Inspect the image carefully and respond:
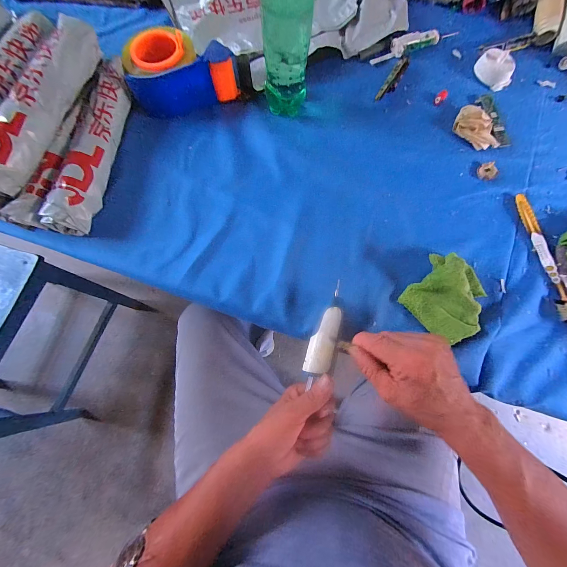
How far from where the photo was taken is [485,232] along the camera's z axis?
1.189ft

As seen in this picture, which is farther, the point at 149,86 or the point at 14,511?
the point at 14,511

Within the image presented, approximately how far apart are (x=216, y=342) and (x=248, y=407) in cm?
12.0

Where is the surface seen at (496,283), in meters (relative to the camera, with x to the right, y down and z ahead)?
(0.283, 0.000, 0.345)

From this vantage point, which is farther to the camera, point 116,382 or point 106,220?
point 116,382

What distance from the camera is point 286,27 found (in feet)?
0.979

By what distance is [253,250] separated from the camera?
0.357 meters

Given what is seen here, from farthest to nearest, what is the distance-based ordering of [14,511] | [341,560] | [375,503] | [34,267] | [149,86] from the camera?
1. [14,511]
2. [34,267]
3. [149,86]
4. [375,503]
5. [341,560]

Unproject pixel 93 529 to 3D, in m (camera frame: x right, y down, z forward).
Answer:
(-0.585, 0.757, 0.799)

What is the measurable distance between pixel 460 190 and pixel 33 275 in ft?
2.756

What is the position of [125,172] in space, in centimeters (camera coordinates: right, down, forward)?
(-23.1, -16.2, 37.9)

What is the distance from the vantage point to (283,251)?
0.353 m

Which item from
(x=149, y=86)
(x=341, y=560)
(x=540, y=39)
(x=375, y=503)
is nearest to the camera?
(x=341, y=560)

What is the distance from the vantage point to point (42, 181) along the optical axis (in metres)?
0.336

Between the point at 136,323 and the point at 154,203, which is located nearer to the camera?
the point at 154,203

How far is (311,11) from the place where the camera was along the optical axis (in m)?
0.296

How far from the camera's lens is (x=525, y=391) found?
12.44 inches

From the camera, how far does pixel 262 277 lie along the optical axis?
1.142 ft

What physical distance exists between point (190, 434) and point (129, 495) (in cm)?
69.1

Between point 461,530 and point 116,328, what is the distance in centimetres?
99.8

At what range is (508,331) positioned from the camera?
32.3 cm

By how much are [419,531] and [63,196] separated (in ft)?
2.008

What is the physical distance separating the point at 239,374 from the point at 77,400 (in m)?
0.742
